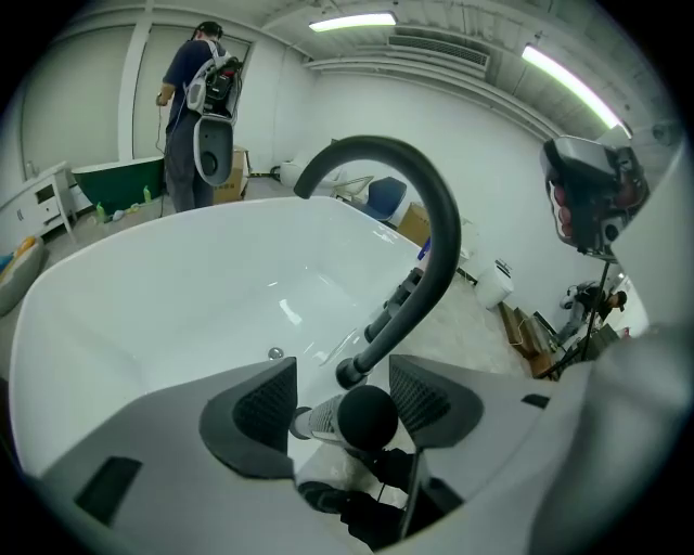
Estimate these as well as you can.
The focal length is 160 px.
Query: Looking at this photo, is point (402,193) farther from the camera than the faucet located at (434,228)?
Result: yes
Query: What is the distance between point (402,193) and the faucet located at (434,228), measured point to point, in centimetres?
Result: I'd say 174.9 centimetres.
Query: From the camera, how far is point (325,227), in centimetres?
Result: About 103.8 centimetres.
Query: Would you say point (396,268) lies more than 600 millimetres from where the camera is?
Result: yes
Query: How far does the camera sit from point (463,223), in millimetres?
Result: Somewhere near 2063 millimetres.
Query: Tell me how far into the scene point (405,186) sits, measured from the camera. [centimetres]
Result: Approximately 150.7 centimetres.
